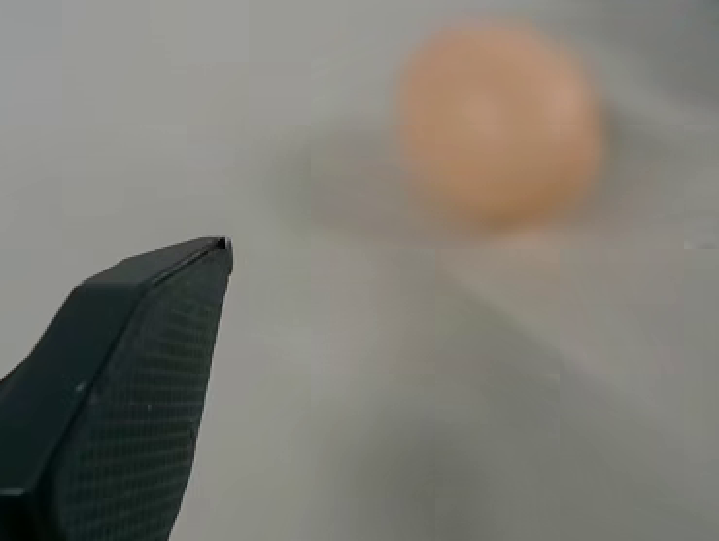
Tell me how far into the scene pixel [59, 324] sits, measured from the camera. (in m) 0.074 meters
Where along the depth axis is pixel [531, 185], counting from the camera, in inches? 6.0 inches
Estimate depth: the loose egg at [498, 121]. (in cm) 14.9 centimeters
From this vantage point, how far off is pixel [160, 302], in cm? 8.0 centimeters
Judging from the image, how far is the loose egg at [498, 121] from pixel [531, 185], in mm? 15 millimeters
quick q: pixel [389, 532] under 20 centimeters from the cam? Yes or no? yes
